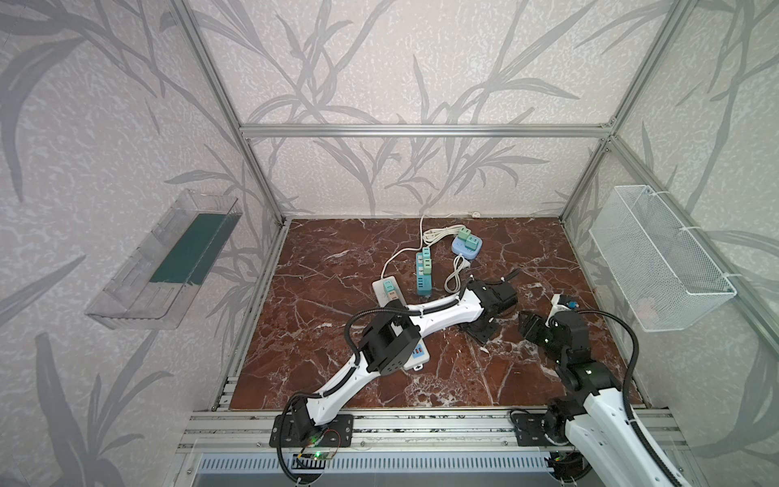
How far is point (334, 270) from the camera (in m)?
1.085
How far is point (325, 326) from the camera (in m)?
0.948
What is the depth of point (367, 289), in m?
1.035
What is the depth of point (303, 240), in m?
1.184
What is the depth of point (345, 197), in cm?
122.1
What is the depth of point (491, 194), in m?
1.217
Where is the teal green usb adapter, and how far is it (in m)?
(471, 242), 1.075 m
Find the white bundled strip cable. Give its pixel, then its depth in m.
(430, 235), 1.154 m
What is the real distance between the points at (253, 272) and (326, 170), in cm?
46.6
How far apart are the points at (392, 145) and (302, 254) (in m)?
0.525
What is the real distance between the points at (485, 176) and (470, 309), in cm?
66.5
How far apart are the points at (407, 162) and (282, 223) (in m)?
0.599
